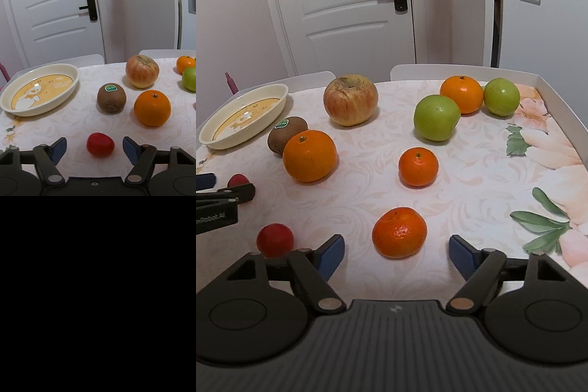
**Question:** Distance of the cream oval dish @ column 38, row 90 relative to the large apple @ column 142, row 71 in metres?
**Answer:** 0.239

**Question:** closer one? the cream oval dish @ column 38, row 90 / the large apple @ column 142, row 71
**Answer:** large apple

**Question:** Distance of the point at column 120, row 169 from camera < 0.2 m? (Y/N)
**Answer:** Y.

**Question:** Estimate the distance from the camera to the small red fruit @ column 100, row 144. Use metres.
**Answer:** 0.153

